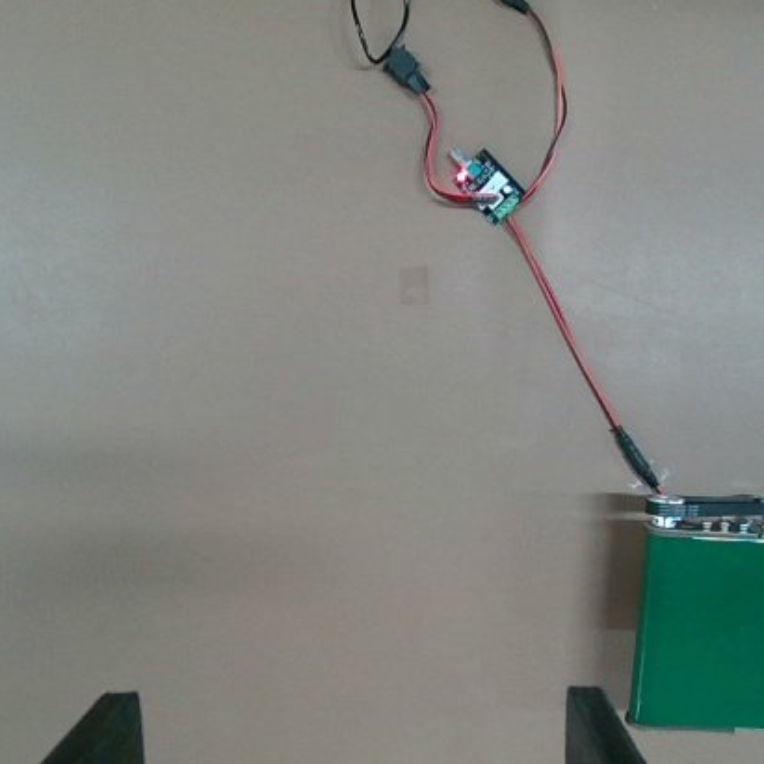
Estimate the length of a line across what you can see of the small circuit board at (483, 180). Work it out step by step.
True size ≈ 6.6 cm
Edge pixels: (454, 149), (511, 210)
Apparent size = sqrt((511 - 454)^2 + (210 - 149)^2) = 83 px
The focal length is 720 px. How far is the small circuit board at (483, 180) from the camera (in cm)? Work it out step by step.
Depth = focal length * true size / apparent size = 720 * 6.6 / 83 = 57.3 cm
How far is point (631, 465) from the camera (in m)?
0.596
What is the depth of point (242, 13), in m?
0.546
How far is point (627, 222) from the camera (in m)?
0.574
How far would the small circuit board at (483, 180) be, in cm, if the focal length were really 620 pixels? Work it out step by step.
Depth = focal length * true size / apparent size = 620 * 6.6 / 83 = 49.3 cm
